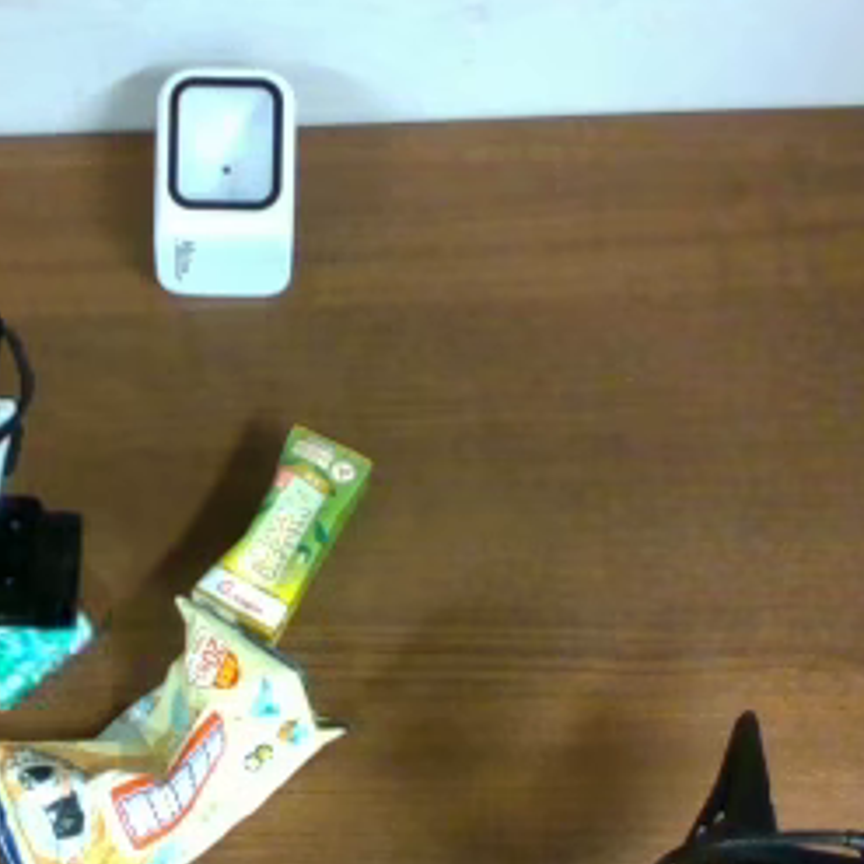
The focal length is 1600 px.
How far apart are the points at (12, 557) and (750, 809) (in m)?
0.378
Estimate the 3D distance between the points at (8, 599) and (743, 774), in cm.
36.6
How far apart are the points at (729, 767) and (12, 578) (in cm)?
36.4
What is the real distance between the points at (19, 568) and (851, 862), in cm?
41.9
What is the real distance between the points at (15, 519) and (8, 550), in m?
0.017
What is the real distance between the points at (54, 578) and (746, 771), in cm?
35.7
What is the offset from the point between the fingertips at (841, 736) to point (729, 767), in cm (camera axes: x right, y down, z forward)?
-5.6, 1.4, -0.8
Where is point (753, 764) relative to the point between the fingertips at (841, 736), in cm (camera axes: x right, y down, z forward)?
-5.3, 1.0, -3.4
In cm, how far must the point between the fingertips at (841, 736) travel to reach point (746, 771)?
7.1
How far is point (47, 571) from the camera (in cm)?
83.9
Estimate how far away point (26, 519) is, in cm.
82.6
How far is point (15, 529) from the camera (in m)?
0.825
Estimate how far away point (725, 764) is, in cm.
75.7
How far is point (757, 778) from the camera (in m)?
0.723
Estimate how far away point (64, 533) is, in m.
0.851
